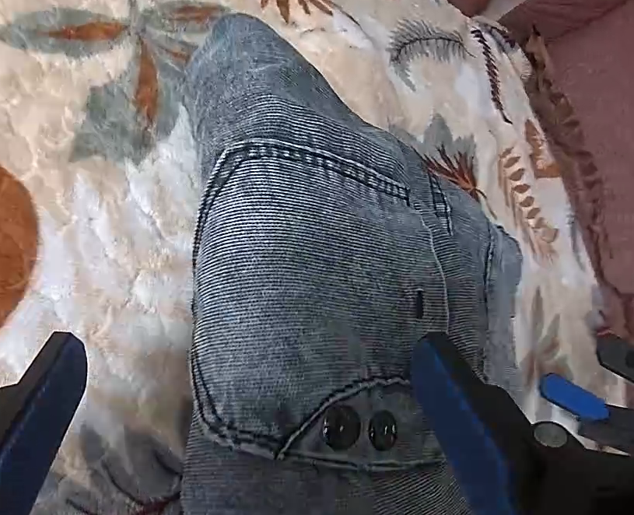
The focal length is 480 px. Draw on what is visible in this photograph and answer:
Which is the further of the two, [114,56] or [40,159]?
[114,56]

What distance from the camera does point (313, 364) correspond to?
0.146 meters

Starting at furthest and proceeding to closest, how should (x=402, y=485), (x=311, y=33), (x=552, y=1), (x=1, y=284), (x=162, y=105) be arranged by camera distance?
(x=552, y=1)
(x=311, y=33)
(x=162, y=105)
(x=402, y=485)
(x=1, y=284)

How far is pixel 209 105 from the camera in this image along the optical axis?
189mm

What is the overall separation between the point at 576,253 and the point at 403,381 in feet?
1.719

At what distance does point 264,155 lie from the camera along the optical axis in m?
0.164

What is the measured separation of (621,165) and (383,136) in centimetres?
66.8

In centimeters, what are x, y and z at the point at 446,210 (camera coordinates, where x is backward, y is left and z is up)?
(-24.3, -6.8, 2.3)

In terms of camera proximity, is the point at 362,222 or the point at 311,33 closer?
the point at 362,222

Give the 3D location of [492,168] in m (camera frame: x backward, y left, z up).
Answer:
(-0.460, -0.182, 0.086)

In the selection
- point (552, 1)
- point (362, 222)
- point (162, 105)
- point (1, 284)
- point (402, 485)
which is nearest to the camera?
point (1, 284)

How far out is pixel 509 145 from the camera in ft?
1.748

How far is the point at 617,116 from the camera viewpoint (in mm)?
692

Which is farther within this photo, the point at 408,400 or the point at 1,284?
the point at 408,400

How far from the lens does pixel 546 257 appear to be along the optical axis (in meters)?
0.489

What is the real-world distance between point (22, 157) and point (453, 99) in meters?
0.410

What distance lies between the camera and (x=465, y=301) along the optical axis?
0.727 ft

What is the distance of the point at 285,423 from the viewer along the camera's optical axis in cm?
13.6

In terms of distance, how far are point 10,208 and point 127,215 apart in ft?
0.153

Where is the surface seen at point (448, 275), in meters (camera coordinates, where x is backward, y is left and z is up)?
(-0.211, -0.060, -0.009)

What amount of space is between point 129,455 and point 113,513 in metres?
0.021

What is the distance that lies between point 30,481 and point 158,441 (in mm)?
82

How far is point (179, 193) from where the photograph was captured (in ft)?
0.645
